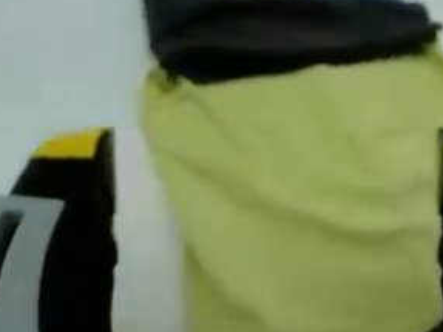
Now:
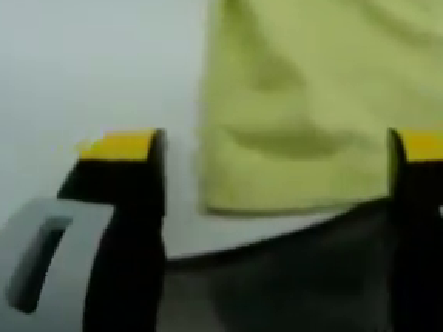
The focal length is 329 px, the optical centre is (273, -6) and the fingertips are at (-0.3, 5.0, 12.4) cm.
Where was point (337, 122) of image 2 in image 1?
out of view
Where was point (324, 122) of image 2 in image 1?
out of view
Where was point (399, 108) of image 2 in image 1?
[369, 307]
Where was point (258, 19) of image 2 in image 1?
[219, 281]
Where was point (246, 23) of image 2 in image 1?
[210, 283]
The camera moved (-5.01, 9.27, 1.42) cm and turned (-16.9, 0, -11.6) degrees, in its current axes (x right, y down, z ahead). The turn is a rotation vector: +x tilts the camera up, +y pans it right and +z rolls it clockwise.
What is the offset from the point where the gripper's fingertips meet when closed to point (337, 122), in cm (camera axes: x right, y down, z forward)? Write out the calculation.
Match in image 1: out of view, so can't triangulate
Estimated depth ≈ 14.4 cm
Right of the camera ≈ 3.0 cm
Down from the camera ≈ 6.0 cm
From the fingertips = (right, down, depth) - fingertips = (3.0, 6.0, 14.4) - (-0.3, 5.0, 12.4) = (3.3, 1.0, 2.0) cm
Between the fingers? no
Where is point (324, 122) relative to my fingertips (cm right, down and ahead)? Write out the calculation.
Match in image 1: out of view, so can't triangulate
Estimated depth ≈ 14.1 cm
Right of the camera ≈ 2.3 cm
Down from the camera ≈ 5.9 cm
From the fingertips = (right, down, depth) - fingertips = (2.3, 5.9, 14.1) - (-0.3, 5.0, 12.4) = (2.6, 0.9, 1.7) cm
Between the fingers? no
